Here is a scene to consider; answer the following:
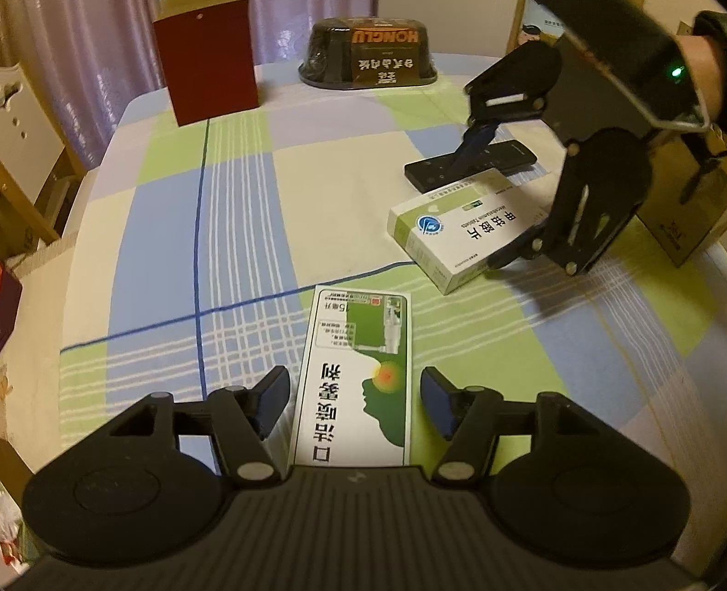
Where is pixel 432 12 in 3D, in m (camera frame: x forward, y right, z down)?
(0.749, 0.212, -0.845)

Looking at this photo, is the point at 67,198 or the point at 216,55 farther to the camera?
the point at 67,198

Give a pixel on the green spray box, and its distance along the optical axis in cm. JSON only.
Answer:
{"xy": [360, 383], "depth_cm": 18.9}

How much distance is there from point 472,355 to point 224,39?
38.9 cm

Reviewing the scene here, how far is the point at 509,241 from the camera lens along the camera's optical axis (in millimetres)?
227

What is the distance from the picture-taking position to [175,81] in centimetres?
28.8

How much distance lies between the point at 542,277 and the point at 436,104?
0.279 m

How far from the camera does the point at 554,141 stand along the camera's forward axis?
0.372 m

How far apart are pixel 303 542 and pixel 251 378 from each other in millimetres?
161

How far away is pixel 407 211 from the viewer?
238mm

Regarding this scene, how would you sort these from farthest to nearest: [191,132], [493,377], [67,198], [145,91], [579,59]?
[145,91]
[67,198]
[191,132]
[493,377]
[579,59]

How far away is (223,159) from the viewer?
0.303 metres

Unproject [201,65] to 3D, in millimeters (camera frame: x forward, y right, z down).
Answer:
(286, -180, -256)

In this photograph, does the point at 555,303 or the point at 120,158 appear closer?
the point at 555,303

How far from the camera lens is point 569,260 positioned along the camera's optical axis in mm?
179

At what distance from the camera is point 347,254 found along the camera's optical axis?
0.804ft

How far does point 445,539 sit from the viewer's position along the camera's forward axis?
0.041 metres

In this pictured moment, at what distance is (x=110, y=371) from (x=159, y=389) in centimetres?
4.5

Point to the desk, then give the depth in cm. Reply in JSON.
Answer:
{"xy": [181, 254], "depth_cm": 23.7}
